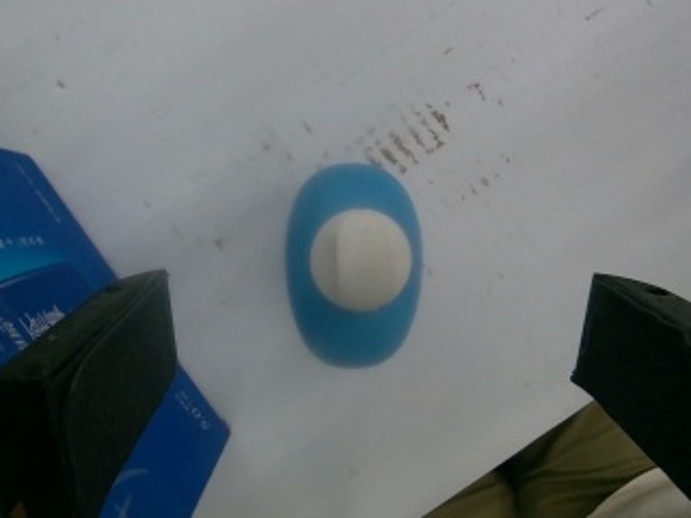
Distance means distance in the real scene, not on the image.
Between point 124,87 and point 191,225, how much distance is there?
0.11 m

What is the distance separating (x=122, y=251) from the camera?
329 mm

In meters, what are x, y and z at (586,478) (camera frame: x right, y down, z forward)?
(0.252, 0.230, 0.496)

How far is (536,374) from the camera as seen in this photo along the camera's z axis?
1.169 ft

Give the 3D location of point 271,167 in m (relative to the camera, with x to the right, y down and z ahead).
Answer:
(-0.053, -0.065, 0.331)

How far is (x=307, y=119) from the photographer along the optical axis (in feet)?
1.08

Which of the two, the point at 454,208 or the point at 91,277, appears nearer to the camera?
the point at 91,277

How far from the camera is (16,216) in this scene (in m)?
0.26

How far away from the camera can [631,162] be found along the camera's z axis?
347mm

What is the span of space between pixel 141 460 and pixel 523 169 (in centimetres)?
30.7

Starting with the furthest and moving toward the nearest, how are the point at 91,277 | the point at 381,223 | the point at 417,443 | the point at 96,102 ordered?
the point at 417,443
the point at 96,102
the point at 91,277
the point at 381,223

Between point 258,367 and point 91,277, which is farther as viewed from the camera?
point 258,367

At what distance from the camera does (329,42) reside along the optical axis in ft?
1.07

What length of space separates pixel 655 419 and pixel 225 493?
1.109 ft

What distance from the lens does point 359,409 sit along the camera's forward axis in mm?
349

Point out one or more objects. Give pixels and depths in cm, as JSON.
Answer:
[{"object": "white cap", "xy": [361, 260], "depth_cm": 14.5}]

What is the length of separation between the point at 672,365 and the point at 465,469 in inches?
12.64

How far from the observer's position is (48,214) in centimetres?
29.3
